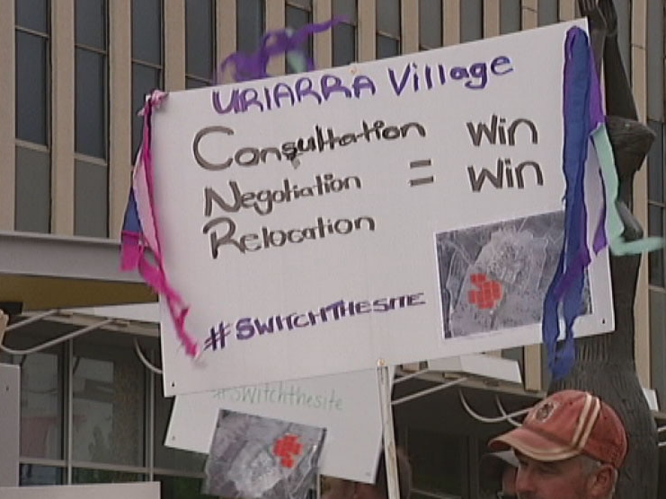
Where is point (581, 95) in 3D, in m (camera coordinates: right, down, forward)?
(0.56, -0.35, 8.50)

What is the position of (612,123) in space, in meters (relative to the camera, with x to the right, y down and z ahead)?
(0.90, -0.41, 12.11)

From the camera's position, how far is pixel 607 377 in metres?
11.9

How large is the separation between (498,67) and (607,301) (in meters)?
0.66

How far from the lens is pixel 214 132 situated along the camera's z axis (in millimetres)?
8804

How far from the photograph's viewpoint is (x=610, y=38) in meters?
12.6

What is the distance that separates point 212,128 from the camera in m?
8.81

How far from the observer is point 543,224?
846 cm

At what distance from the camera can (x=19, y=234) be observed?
11391 mm

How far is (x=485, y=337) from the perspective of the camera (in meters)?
8.37

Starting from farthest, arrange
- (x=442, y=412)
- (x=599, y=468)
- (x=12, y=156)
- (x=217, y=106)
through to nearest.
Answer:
(x=442, y=412), (x=12, y=156), (x=217, y=106), (x=599, y=468)

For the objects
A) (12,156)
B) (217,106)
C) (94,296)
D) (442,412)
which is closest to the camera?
(217,106)

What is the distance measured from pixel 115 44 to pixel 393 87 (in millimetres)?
26617

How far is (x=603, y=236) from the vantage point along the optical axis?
8.39 metres

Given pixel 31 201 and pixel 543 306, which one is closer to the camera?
pixel 543 306

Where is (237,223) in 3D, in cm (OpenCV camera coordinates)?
(-22, -6, 872)

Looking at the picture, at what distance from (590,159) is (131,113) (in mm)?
27061

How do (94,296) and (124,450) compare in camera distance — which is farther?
(124,450)

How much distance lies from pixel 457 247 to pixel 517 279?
0.17 m

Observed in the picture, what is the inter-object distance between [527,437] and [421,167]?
153 centimetres

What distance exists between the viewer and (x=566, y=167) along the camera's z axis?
848cm

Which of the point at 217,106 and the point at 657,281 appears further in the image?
the point at 657,281

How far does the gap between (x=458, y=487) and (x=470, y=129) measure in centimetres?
3753
